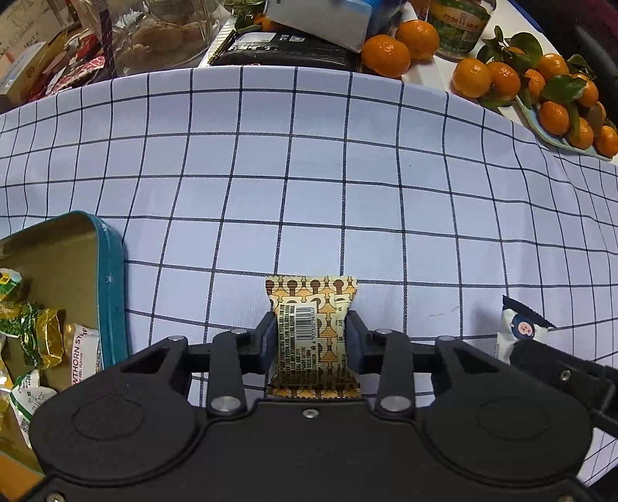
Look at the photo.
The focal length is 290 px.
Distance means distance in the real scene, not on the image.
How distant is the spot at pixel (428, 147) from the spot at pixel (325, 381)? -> About 18.6cm.
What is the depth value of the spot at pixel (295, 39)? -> About 21.7cm.
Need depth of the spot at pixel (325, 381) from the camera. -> About 13.6cm.
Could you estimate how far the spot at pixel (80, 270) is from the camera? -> About 17.6cm.
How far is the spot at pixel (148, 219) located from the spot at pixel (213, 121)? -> About 9.0cm.
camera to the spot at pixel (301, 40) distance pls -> About 21.5cm.
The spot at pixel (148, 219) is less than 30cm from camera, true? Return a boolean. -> True
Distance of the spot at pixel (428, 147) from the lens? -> About 20.7cm.
